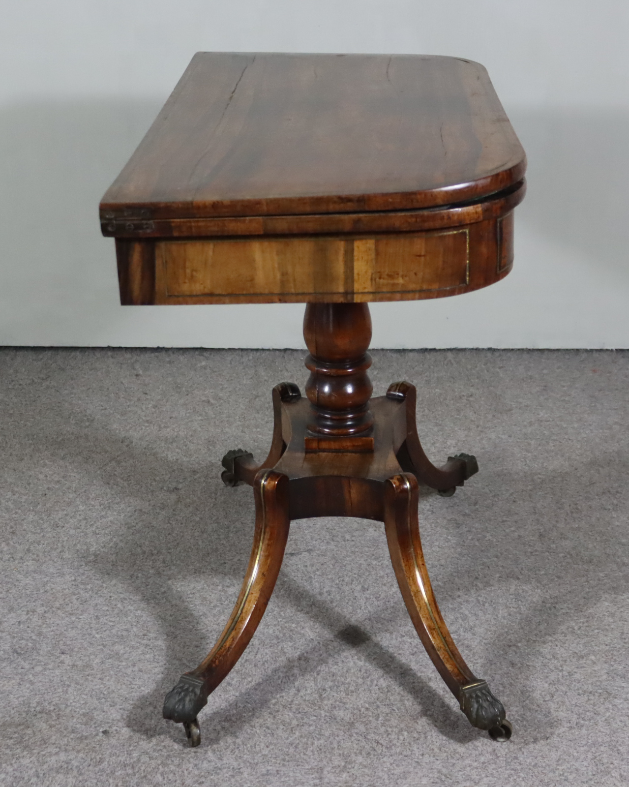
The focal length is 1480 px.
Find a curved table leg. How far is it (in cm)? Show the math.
Location: (243, 608)
Edges: (187, 734), (285, 476)
Size in pixels = sqrt((285 - 187)**2 + (734 - 476)**2) = 276 px
Real size ~ 36.6 cm
Distance = focal length * real size / size in pixels = 1480 * 36.6 / 276 = 196.3 cm
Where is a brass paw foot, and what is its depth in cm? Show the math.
Location: (485, 711)
Edges: (465, 685), (508, 740)
Size in pixels = sqrt((508 - 465)**2 + (740 - 685)**2) = 70 px
Real size ~ 8.7 cm
Distance = focal length * real size / size in pixels = 1480 * 8.7 / 70 = 183.9 cm
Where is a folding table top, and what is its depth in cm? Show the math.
Location: (318, 140)
Edges: (126, 165), (510, 124)
Size in pixels = sqrt((510 - 126)**2 + (165 - 124)**2) = 386 px
Real size ~ 47.3 cm
Distance = focal length * real size / size in pixels = 1480 * 47.3 / 386 = 181.4 cm
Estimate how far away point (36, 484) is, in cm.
251.2
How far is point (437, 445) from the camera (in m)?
2.61
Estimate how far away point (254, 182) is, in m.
1.66
